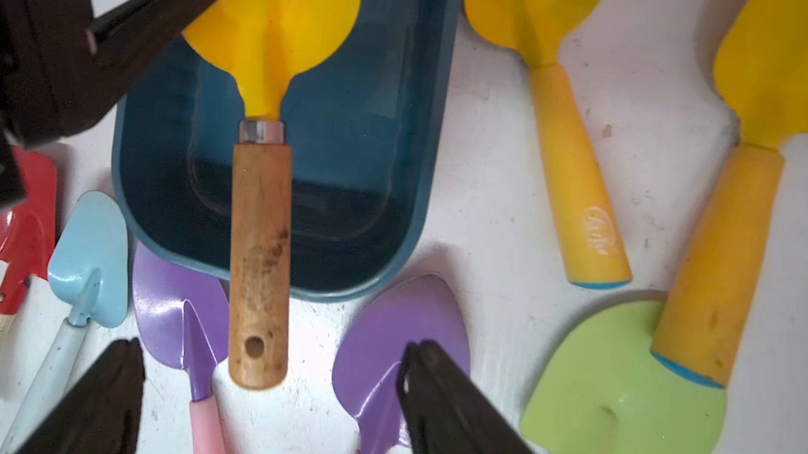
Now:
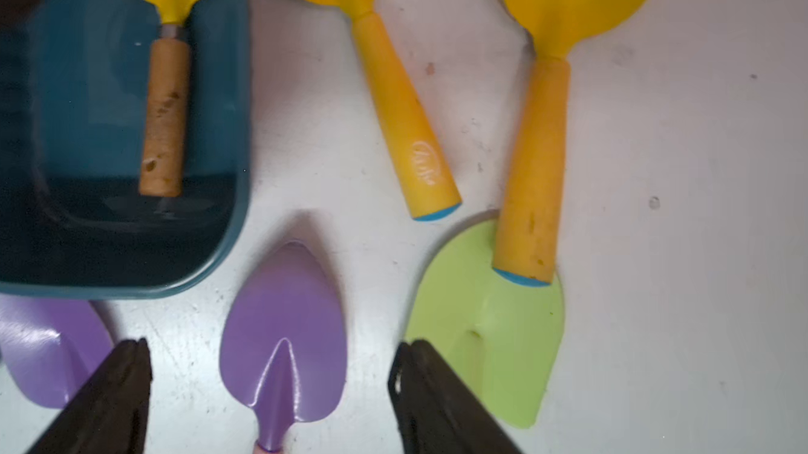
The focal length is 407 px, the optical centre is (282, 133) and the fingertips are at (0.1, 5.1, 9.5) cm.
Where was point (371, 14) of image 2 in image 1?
[554, 66]
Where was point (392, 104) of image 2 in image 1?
[564, 161]
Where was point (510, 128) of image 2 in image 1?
[691, 211]
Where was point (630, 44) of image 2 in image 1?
out of view
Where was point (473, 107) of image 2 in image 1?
[651, 180]
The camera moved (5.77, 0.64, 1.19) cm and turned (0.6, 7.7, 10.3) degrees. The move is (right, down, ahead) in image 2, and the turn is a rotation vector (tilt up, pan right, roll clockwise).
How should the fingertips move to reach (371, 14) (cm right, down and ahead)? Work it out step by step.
In image 1: (554, 66)
Lens distortion: small
With the camera's turn undone = (554, 66) rotated by (-0.6, -7.7, -10.3) degrees = (467, 36)
Parallax in x = 467 - 371 = 96 px
Pixels from centre = 467 - 282 = 185 px
Depth = (focal length * move right - pixels from centre * move ahead) / parallax = (407 * 5.77 - 185 * 1.19) / 96 = (2348.39 - 220.15) / 96 = 2128.24 / 96 = 22.2 cm
Right of the camera: about 4.8 cm
Down from the camera: about -6.1 cm
From the fingertips = (right, down, depth) - fingertips = (4.8, -6.1, 22.2) - (0.1, 5.1, 9.5) = (4.7, -11.2, 12.7) cm
Between the fingers? no
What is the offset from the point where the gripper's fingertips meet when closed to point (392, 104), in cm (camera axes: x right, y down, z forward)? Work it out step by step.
In image 1: (564, 161)
Lens distortion: small
With the camera's turn undone = (564, 161) rotated by (-0.6, -7.7, -10.3) degrees = (491, 121)
Parallax in x = 491 - 392 = 99 px
Pixels from centre = 491 - 282 = 209 px
Depth = (focal length * move right - pixels from centre * move ahead) / parallax = (407 * 5.77 - 209 * 1.19) / 99 = (2348.39 - 248.71) / 99 = 2099.68 / 99 = 21.2 cm
Right of the camera = (x - centre x) * depth / focal length = (392 - 282) * 21.2 / 407 = 5.7 cm
Down from the camera = (y - centre y) * depth / focal length = (104 - 133) * 21.2 / 407 = -1.5 cm
From the fingertips = (right, down, depth) - fingertips = (5.7, -1.5, 21.2) - (0.1, 5.1, 9.5) = (5.6, -6.6, 11.7) cm
Between the fingers? no
